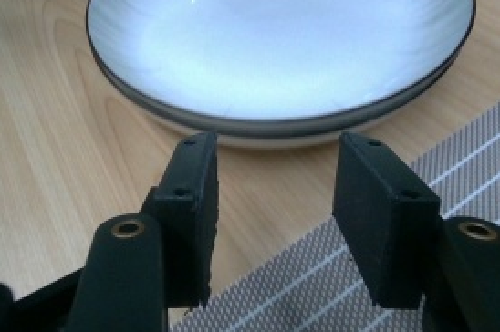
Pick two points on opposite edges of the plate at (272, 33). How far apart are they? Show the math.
Real size ≈ 15.7 cm
Edges: (90, 37), (466, 37)
Size in the image = 466 - 90 = 376 px
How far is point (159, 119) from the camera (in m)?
0.158
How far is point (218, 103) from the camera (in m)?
0.185
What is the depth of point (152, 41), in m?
0.210
